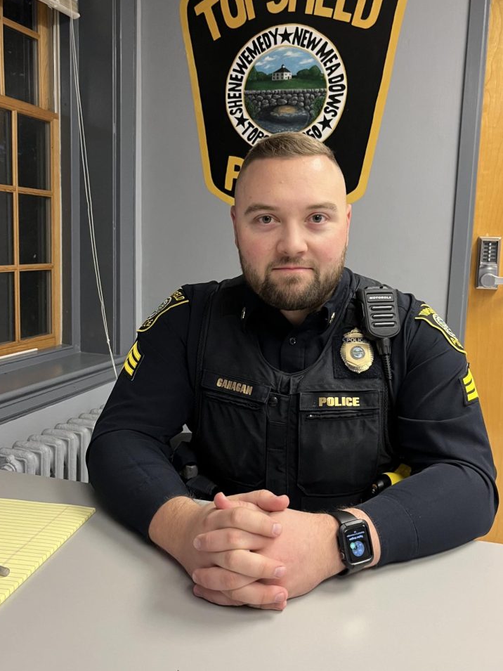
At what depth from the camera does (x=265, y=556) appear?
750 mm

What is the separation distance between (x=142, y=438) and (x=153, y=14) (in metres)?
2.02

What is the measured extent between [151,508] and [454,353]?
2.06 ft

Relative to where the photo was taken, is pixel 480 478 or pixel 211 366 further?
pixel 211 366

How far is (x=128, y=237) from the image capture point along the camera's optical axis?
252 cm

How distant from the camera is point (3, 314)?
224cm

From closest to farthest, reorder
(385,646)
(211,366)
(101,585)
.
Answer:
(385,646) < (101,585) < (211,366)

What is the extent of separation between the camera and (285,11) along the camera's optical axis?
91.0 inches

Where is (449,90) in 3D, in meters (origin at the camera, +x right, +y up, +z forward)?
(0.73, 0.91, 2.18)

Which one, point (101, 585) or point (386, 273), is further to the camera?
point (386, 273)

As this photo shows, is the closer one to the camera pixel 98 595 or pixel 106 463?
pixel 98 595

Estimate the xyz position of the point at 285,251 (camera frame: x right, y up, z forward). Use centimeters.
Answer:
(6, 16, 110)

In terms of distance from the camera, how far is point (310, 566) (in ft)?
2.48

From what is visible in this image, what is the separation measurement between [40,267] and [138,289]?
42 centimetres

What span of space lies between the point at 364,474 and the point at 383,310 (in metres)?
0.32

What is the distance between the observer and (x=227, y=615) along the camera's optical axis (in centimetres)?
72

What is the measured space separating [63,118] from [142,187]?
40 centimetres

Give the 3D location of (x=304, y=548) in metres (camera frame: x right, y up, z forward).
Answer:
(0.07, -0.27, 0.77)

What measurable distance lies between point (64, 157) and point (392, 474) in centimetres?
193

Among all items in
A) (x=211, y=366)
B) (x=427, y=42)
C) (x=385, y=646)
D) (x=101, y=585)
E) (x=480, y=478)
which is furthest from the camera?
(x=427, y=42)

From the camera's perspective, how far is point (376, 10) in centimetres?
221

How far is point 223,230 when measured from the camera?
2495mm

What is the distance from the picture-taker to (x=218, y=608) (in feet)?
2.43
